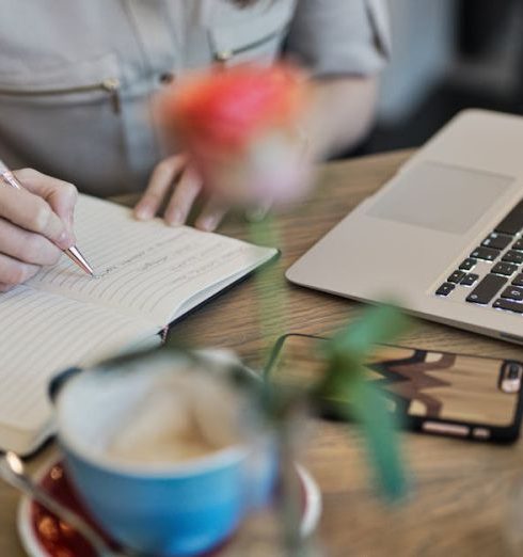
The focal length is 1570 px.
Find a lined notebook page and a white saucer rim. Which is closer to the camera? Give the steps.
Lined notebook page: at (144, 261), depth ≈ 103.7 cm
White saucer rim: at (50, 462), depth ≈ 85.0 cm
Depths: 85.0 < 103.7
Closer: white saucer rim
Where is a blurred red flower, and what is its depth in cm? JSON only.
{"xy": [242, 130], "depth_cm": 67.5}
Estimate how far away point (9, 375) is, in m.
0.922
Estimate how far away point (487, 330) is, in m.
0.955
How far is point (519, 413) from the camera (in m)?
0.874
